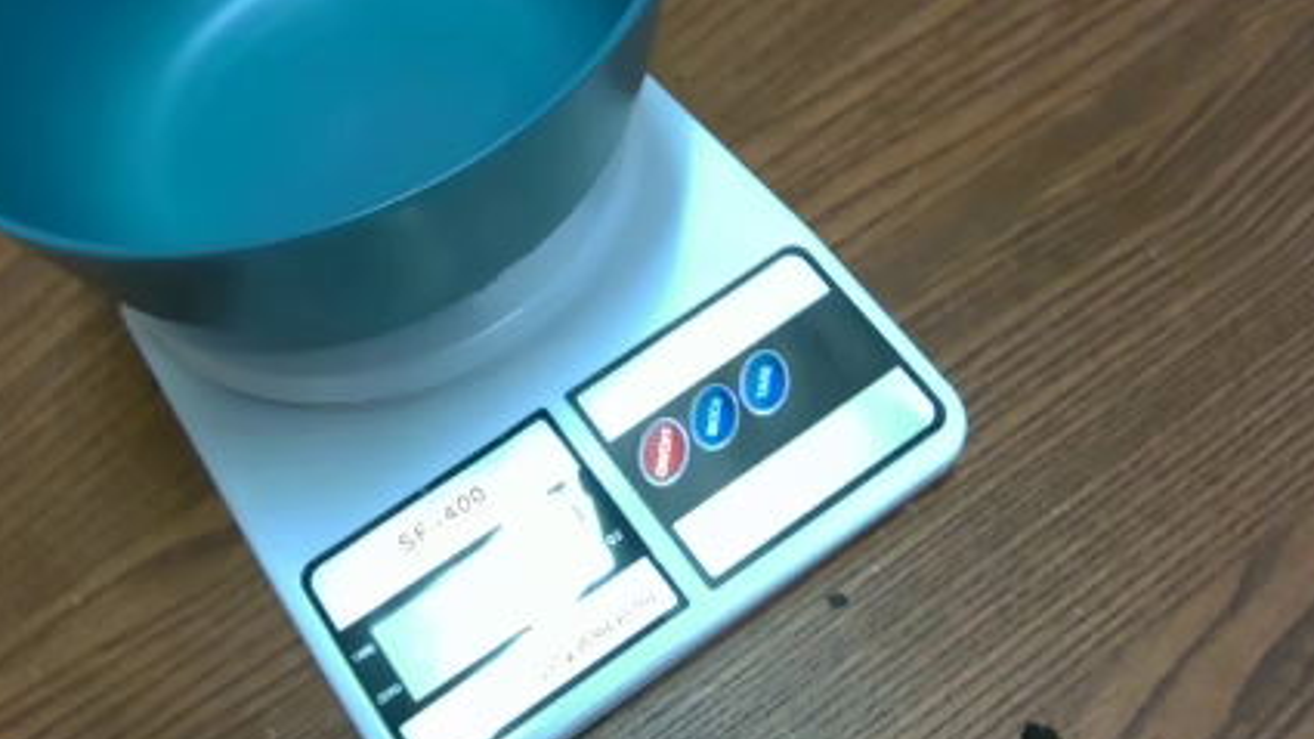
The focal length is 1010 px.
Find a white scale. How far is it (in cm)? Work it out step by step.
Location: (533, 480)
Edges: (270, 576), (827, 248)
Apparent size = √((827 − 270)² + (576 − 248)²) = 646 px
True size ≈ 15.2 cm
Distance = focal length × true size ÷ apparent size = 1010 × 15.2 ÷ 646 = 23.8 cm
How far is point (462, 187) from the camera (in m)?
0.167
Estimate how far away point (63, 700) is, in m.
0.245
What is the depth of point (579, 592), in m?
0.220
